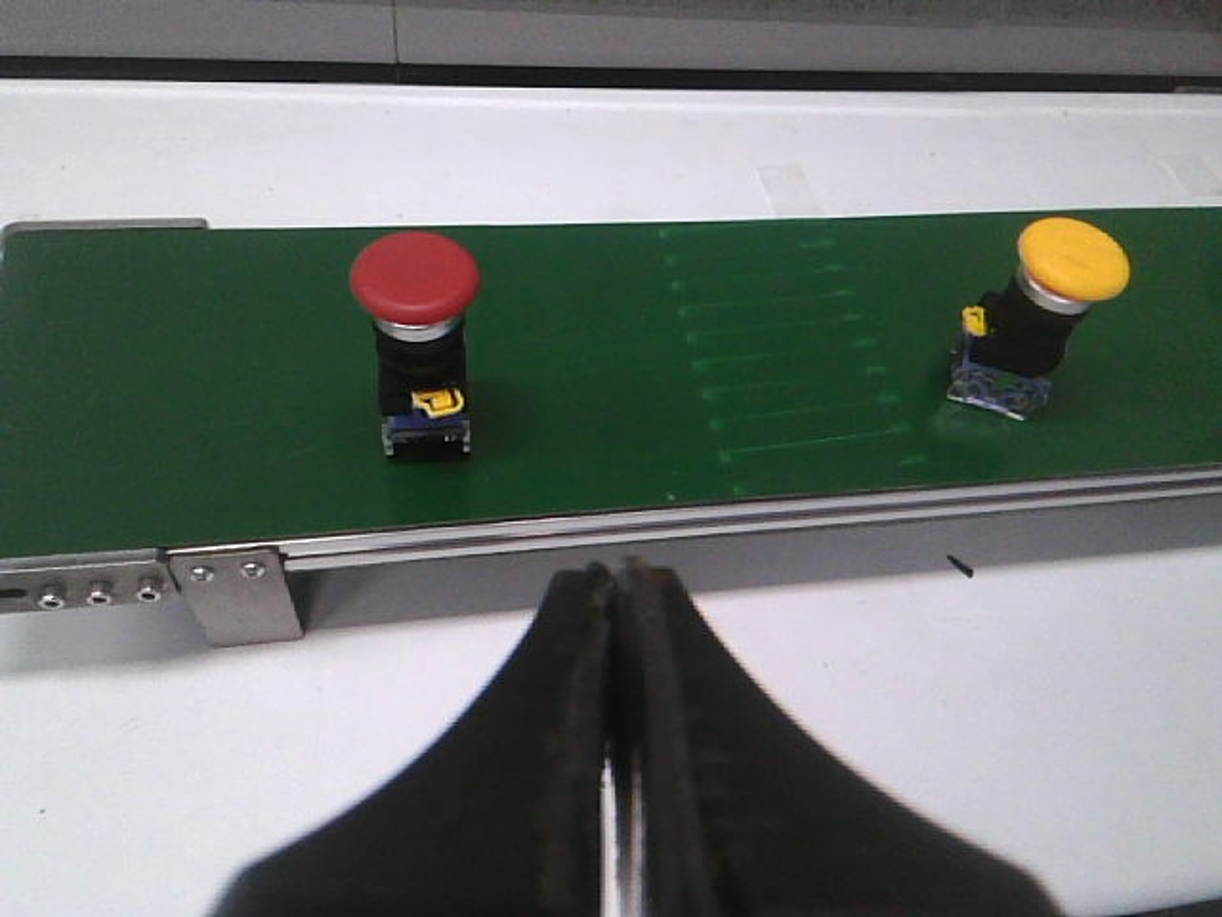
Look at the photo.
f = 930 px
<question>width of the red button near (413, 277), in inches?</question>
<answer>1.5</answer>
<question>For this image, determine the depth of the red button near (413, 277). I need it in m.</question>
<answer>0.286</answer>
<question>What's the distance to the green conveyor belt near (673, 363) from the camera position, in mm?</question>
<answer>373</answer>
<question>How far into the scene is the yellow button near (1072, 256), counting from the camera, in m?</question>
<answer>0.332</answer>
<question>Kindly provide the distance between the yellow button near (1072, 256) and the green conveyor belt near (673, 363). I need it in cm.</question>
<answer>14.8</answer>
